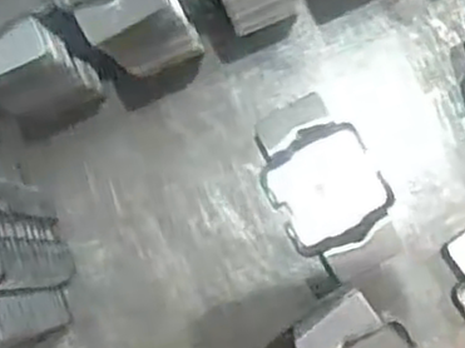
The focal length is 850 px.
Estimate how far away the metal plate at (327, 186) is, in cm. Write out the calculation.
Edges: (280, 108), (368, 270)
Real span: about 9.6 cm
Apparent span = sqrt((368 - 280)^2 + (270 - 108)^2) = 184 px
Distance = focal length * real span / apparent span = 850 * 9.6 / 184 = 44.3 cm
